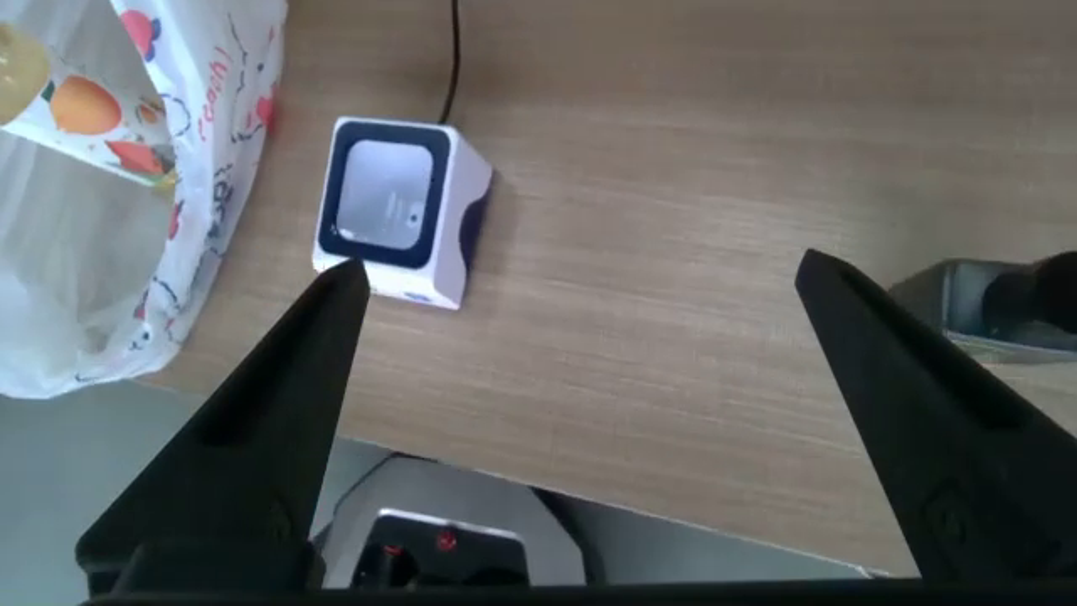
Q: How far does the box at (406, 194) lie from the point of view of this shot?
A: Roughly 35 cm from the viewpoint.
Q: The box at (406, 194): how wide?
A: I'd say 10 cm.
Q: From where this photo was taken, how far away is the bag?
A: Its depth is about 48 cm.
